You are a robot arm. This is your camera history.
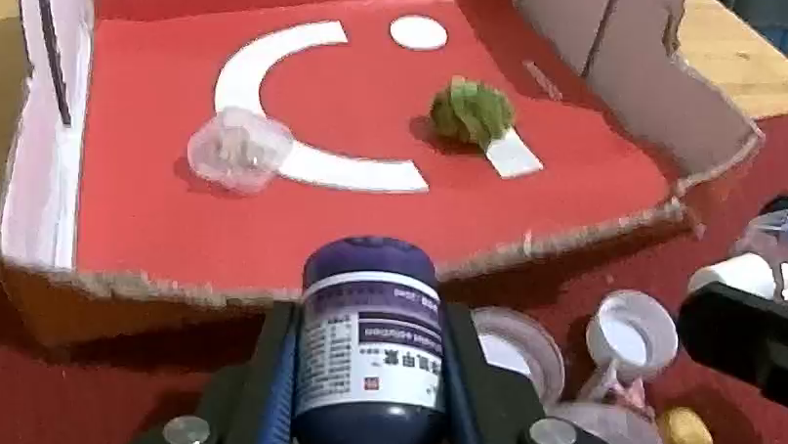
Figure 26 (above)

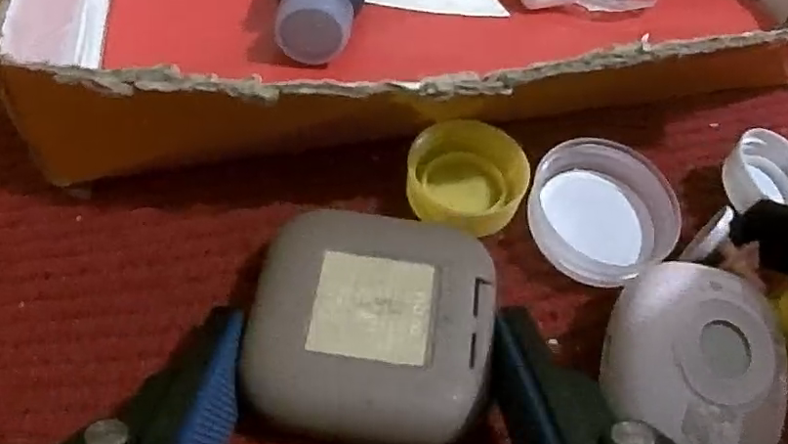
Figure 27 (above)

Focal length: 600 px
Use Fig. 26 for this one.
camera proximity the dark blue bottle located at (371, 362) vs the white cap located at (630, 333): the dark blue bottle
